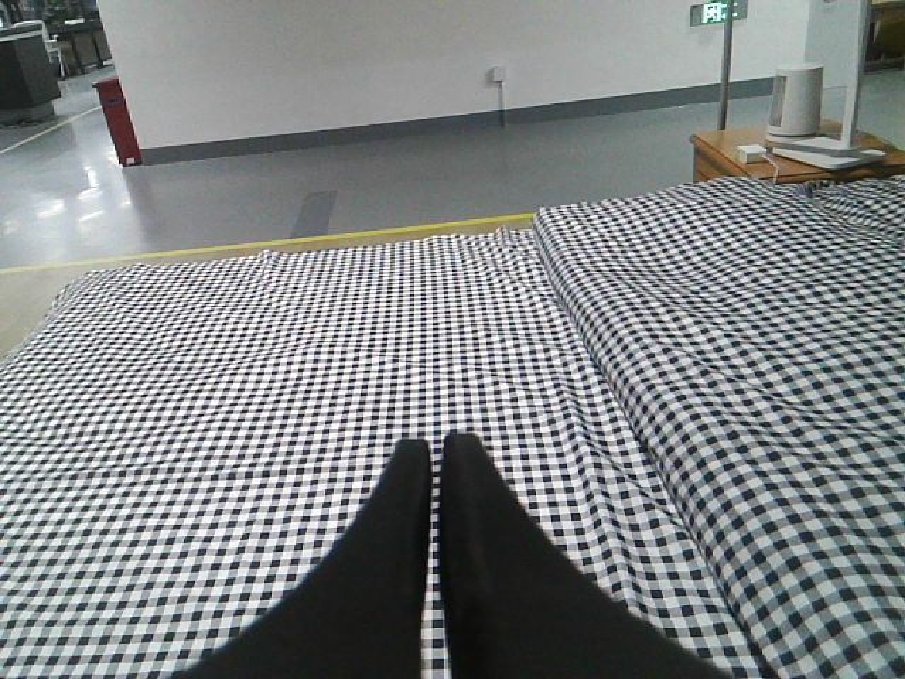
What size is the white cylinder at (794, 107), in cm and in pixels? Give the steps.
Physical size ≈ 17.6 cm
Edges: (792, 137), (798, 65)
Apparent size = sqrt((798 - 792)^2 + (137 - 65)^2) = 72 px
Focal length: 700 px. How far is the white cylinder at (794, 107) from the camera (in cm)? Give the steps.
Depth = focal length * physical size / apparent size = 700 * 17.6 / 72 = 171.1 cm
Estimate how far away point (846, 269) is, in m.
0.965
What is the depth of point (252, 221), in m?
3.345
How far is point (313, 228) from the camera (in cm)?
316.6
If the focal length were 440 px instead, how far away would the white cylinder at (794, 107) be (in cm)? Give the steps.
Depth = focal length * physical size / apparent size = 440 * 17.6 / 72 = 107.6 cm
